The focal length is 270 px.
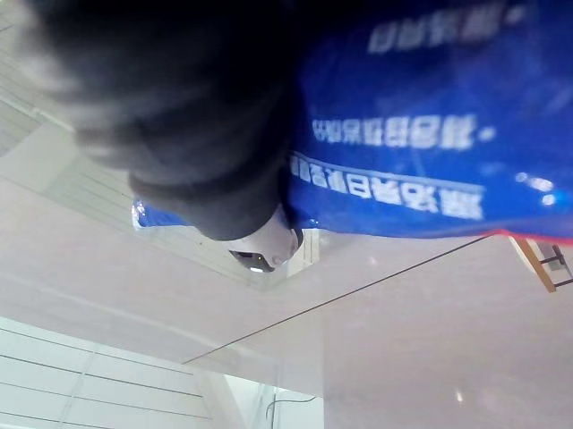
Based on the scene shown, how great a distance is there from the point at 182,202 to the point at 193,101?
0.049m

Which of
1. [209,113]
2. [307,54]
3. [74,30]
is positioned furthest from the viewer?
[307,54]

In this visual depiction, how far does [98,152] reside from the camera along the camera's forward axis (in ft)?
0.357

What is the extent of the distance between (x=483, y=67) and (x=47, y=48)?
13.8cm

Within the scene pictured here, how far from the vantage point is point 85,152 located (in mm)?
113

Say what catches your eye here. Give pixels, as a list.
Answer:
- tube [421, 133]

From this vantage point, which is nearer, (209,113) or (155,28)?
(155,28)

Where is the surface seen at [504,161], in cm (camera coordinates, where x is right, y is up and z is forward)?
(7.7, 2.1, 9.2)

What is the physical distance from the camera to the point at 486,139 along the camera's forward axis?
9.4 cm

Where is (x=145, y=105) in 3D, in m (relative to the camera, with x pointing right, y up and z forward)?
(-0.046, 0.040, 0.092)

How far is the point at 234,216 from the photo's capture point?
14.0 centimetres

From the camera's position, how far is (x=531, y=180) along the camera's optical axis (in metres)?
0.091

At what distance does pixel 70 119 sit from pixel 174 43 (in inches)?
2.13

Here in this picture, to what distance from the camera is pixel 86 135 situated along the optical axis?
104 millimetres

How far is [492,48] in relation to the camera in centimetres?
8.8

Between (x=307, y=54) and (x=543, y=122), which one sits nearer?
(x=543, y=122)

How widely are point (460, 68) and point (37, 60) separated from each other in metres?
0.140

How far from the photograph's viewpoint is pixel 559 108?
0.256 ft
